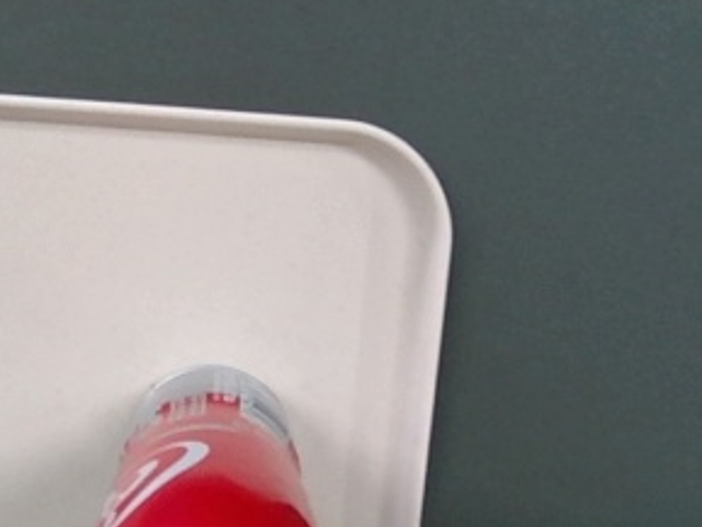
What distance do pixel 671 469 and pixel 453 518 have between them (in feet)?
0.238

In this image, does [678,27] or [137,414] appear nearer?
[137,414]

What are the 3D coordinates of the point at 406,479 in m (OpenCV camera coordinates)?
(0.017, 0.069, 0.301)

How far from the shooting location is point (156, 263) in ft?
0.930

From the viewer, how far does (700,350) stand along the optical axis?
12.47 inches

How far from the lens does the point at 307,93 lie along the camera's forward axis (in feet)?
0.945

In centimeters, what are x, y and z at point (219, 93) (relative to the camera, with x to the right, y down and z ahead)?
(-4.0, -5.1, 28.4)

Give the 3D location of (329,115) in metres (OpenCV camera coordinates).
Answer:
(-0.008, -0.045, 0.290)

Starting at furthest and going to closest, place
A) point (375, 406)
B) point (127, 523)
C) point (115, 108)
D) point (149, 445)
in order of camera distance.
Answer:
point (375, 406) → point (115, 108) → point (149, 445) → point (127, 523)

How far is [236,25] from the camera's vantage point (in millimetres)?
283

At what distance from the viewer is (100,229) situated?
28.0cm

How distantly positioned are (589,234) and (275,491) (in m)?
0.161

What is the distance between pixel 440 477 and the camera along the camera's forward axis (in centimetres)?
30.7

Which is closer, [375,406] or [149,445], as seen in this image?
[149,445]

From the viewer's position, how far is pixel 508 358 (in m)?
0.307

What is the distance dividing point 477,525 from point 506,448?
27 mm

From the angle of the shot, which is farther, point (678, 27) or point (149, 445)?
point (678, 27)

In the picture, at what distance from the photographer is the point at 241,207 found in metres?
0.287

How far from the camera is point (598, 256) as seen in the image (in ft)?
1.011

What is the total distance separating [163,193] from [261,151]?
32 mm

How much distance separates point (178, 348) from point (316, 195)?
64mm

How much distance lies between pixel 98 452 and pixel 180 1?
0.141m

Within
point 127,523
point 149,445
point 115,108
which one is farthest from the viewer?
point 115,108
